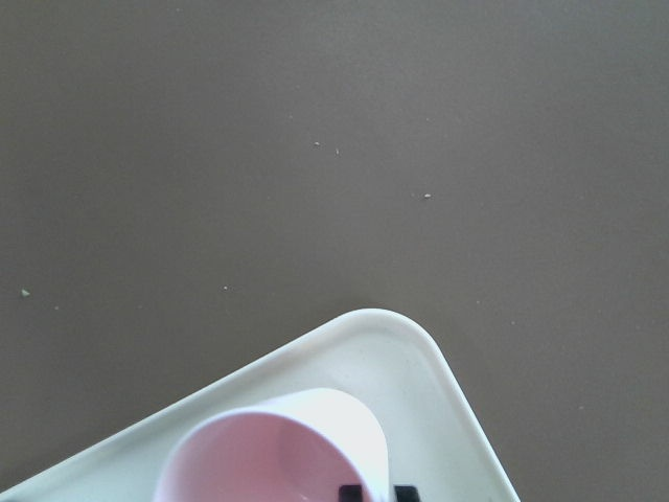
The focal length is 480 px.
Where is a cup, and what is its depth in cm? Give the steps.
Pixel: (296, 447)
Edge pixels: (177, 445), (386, 445)
Size in the image = 386 - 177 = 209 px
Real size ≈ 9.4 cm
Distance = focal length × real size / size in the image = 480 × 9.4 / 209 = 21.6 cm
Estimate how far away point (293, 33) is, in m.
0.256
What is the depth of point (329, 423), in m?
0.212
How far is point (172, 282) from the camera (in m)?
0.246
